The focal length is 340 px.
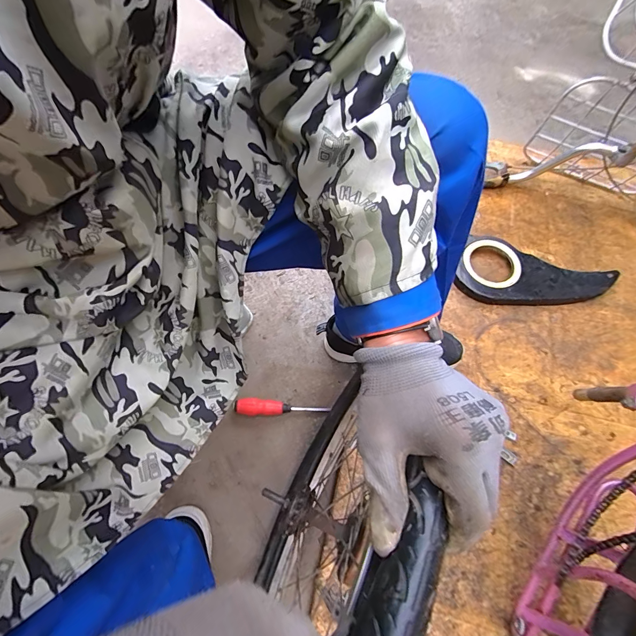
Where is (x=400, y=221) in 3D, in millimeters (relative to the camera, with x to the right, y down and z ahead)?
(58, -68, 235)

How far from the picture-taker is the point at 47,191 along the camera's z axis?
216 millimetres

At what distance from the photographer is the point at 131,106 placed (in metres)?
0.25

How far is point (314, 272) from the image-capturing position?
0.80m

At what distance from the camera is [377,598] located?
18.7 centimetres

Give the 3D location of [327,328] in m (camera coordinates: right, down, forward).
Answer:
(0.018, 0.021, 0.660)

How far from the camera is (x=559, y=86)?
1.06m

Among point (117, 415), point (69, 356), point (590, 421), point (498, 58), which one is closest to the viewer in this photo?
point (69, 356)

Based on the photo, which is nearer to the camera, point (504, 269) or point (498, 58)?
point (504, 269)

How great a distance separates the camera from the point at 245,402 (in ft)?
2.16

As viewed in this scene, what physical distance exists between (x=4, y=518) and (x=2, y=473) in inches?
1.25

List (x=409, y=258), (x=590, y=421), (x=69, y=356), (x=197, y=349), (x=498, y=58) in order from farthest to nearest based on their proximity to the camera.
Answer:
(x=498, y=58) > (x=590, y=421) > (x=197, y=349) > (x=69, y=356) > (x=409, y=258)

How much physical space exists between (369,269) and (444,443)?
0.12m

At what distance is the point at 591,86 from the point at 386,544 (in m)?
1.41

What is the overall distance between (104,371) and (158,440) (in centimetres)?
11.1

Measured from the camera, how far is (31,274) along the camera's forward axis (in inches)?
10.49

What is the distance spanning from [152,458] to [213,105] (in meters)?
0.38

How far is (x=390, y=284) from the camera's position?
0.24 m

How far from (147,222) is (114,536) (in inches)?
11.30

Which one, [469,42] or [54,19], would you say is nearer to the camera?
[54,19]

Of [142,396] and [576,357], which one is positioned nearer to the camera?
[142,396]

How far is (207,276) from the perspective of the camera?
36.6 cm

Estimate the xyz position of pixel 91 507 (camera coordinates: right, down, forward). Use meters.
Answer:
(-0.206, 0.173, 0.307)
